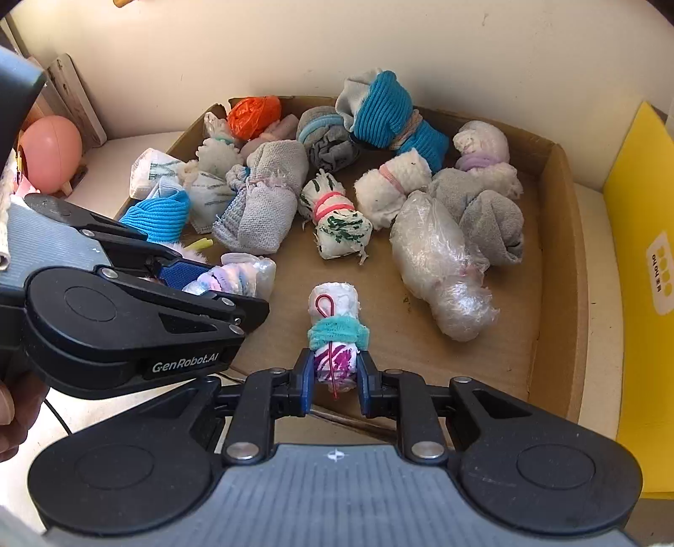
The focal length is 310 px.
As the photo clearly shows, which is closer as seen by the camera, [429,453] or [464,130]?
[429,453]

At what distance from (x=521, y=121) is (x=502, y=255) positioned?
0.119 meters

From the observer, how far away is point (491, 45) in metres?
0.144

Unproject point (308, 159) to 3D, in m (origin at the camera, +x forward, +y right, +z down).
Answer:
(0.219, -0.024, -0.101)

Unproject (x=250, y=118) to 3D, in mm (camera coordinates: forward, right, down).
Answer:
(237, -80, -156)

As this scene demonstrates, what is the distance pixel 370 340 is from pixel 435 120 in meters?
0.179

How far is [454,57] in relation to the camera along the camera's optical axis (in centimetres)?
16.4

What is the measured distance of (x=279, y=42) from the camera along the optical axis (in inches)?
7.39

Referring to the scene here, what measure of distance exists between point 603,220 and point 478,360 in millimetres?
190

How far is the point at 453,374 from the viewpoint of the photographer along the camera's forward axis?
0.168m

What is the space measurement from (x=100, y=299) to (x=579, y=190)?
0.338 m

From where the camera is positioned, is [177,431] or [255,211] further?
[255,211]

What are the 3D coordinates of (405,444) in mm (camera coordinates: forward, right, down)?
(61, 14, 32)

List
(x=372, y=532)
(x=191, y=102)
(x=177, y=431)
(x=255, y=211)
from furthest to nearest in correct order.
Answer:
(x=191, y=102) → (x=255, y=211) → (x=177, y=431) → (x=372, y=532)

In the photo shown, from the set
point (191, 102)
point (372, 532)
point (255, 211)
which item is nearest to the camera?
point (372, 532)

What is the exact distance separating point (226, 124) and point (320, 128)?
103 millimetres

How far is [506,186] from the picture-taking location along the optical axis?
0.604ft

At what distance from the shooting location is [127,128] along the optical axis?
311 mm

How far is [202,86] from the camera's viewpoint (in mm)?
239

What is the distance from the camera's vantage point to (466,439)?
0.072 meters

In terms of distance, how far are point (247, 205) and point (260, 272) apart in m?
0.053

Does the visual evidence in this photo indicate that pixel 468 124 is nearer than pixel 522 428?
No

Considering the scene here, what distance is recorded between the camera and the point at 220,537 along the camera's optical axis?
0.114 feet
